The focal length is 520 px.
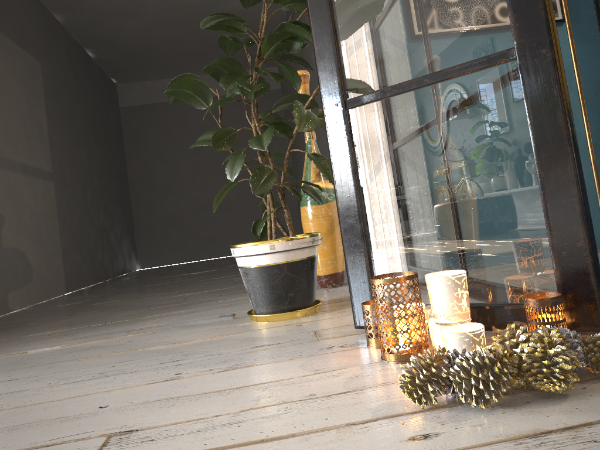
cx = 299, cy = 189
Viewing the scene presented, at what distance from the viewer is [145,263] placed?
8202mm

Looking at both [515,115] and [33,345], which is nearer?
[515,115]

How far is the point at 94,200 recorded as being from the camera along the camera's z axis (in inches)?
247

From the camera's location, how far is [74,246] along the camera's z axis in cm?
534

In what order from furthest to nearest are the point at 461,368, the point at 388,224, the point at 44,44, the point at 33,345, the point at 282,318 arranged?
the point at 44,44 > the point at 33,345 > the point at 282,318 > the point at 388,224 > the point at 461,368

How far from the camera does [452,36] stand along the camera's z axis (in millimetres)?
1306

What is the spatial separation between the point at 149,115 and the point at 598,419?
833 centimetres

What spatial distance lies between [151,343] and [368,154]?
101 cm

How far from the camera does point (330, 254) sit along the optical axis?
2.55 m

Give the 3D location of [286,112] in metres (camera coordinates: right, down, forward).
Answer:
(-0.22, -1.24, 8.28)

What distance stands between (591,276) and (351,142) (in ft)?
2.27

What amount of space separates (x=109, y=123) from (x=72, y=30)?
1.66 m

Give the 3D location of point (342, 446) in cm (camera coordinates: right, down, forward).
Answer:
(6, 38, 77)

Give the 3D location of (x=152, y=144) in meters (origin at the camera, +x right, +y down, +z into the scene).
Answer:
(-2.38, -0.73, 8.37)

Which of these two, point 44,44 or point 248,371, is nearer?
point 248,371

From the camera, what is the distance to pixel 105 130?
23.8 ft

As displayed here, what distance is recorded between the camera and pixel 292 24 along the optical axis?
1845 millimetres

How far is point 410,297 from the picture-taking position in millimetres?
1233

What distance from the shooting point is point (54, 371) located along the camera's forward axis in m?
1.58

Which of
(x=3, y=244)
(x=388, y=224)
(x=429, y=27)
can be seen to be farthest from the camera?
(x=3, y=244)

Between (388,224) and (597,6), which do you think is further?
(597,6)

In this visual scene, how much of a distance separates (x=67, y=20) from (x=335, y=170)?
5.47 metres

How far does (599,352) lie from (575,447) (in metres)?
0.27
